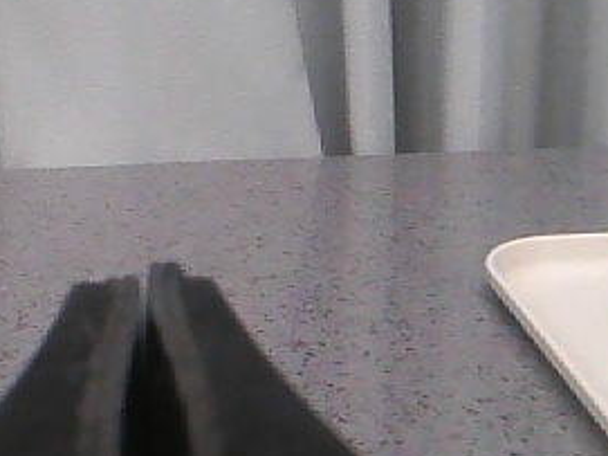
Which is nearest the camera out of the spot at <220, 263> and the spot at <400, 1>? The spot at <220, 263>
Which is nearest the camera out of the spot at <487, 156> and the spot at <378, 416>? The spot at <378, 416>
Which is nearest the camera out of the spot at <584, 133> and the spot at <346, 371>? The spot at <346, 371>
